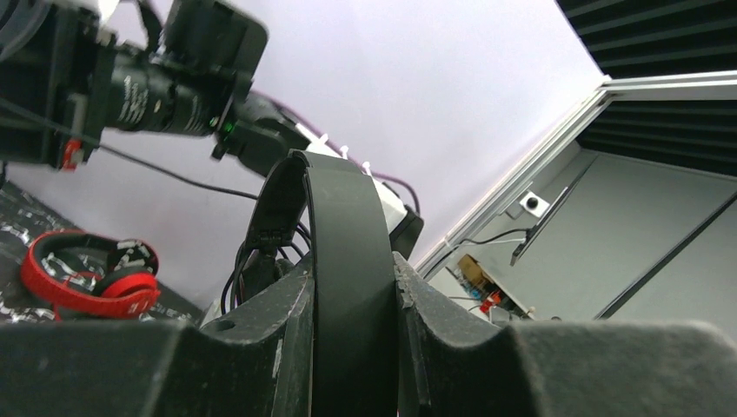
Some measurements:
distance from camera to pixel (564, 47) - 76.1 cm
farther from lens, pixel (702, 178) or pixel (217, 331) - pixel (702, 178)
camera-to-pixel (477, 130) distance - 79.3 cm
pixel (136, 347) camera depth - 3.6 cm
